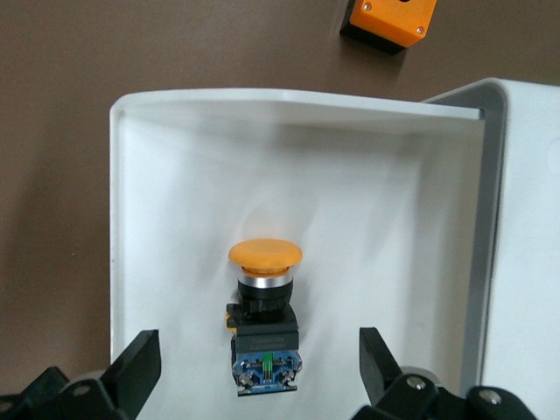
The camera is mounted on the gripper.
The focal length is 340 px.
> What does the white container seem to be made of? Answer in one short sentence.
It seems to be made of smooth, hard plastic.
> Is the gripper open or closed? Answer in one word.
Open
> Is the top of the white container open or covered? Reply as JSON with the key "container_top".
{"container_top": "open"}
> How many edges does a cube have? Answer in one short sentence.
A cube has twelve edges.
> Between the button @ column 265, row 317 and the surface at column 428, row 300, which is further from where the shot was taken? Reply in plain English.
The surface at column 428, row 300 sits farther back.
